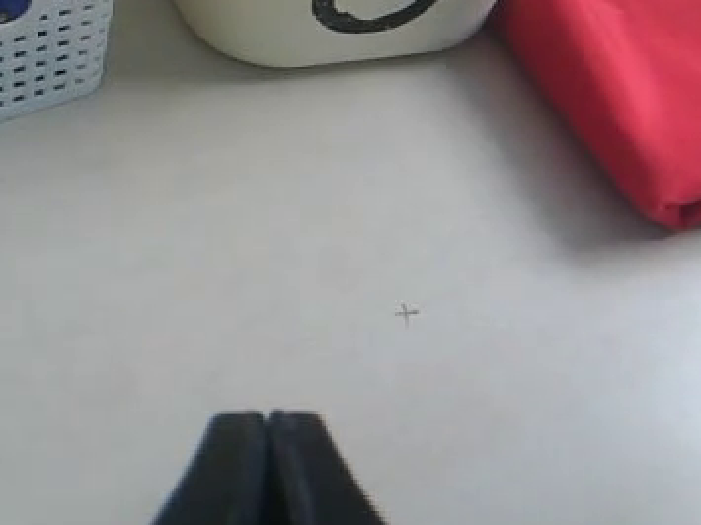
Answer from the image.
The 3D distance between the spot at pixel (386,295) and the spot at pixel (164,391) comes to 93 mm.
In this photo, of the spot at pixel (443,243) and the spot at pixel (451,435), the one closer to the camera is the spot at pixel (451,435).
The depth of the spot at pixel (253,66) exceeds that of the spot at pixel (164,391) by 108 mm.
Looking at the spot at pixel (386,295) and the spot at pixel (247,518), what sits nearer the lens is the spot at pixel (247,518).
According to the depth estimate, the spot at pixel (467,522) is 319 mm from the camera.
